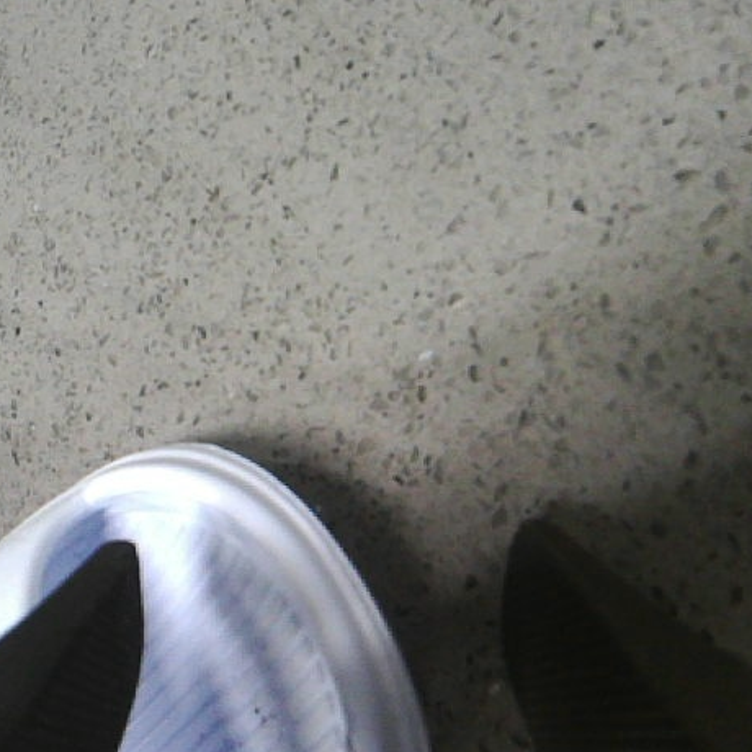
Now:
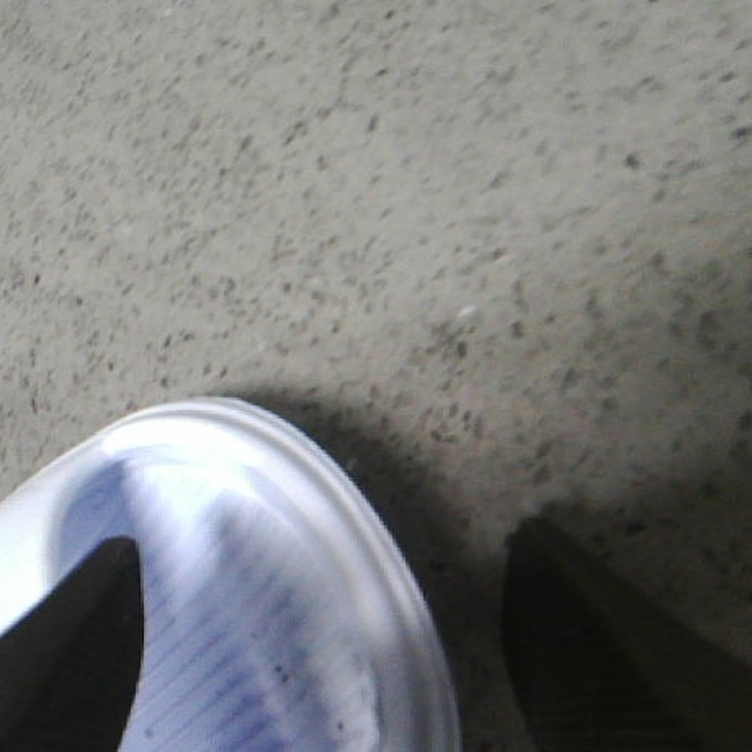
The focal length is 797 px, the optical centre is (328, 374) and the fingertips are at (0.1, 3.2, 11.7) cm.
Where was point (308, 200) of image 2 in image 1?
[274, 248]
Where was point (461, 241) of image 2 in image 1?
[420, 286]
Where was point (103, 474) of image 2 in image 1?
[84, 523]
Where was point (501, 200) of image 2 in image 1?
[456, 245]
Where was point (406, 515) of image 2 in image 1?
[371, 560]
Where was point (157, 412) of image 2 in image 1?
[134, 460]
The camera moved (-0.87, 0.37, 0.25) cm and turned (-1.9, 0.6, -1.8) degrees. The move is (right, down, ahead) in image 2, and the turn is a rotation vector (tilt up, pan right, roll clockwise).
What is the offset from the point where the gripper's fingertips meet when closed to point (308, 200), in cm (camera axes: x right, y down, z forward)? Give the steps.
In image 1: (274, 248)
Lens distortion: small
Corrected for the turn = (274, 248) rotated by (1.9, -0.6, 1.8) degrees = (270, 219)
Disparity in x = 270 - 308 = -38 px
Pixels from centre = 270 - 328 = -58 px
Depth = (focal length · move right - pixels from centre · move ahead) / disparity = (797 · (-0.87) - (-58) · 0.25) / (-38) = (-693.39 - (-14.5)) / (-38) = -678.89 / (-38) = 17.9 cm
Right of the camera = (x - centre x) · depth / focal length = (308 - 328) · 17.9 / 797 = -0.4 cm
Down from the camera = (y - centre y) · depth / focal length = (200 - 374) · 17.9 / 797 = -3.9 cm
From the fingertips = (right, down, depth) - fingertips = (-0.4, -3.9, 17.9) - (0.1, 3.2, 11.7) = (-0.5, -7.1, 6.2) cm
Would the fingertips close on that exact spot? no
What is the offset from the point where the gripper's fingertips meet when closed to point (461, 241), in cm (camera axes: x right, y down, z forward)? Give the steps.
In image 1: (420, 286)
Lens distortion: small
Corrected for the turn = (420, 286) rotated by (1.9, -0.6, 1.8) degrees = (415, 262)
Disparity in x = 415 - 461 = -46 px
Pixels from centre = 415 - 328 = 87 px
Depth = (focal length · move right - pixels from centre · move ahead) / disparity = (797 · (-0.87) - 87 · 0.25) / (-46) = (-693.39 - 21.75) / (-46) = -715.14 / (-46) = 15.5 cm
Right of the camera = (x - centre x) · depth / focal length = (461 - 328) · 15.5 / 797 = 2.6 cm
Down from the camera = (y - centre y) · depth / focal length = (241 - 374) · 15.5 / 797 = -2.6 cm
From the fingertips = (right, down, depth) - fingertips = (2.6, -2.6, 15.5) - (0.1, 3.2, 11.7) = (2.5, -5.8, 3.8) cm
Would the fingertips close on that exact spot? no
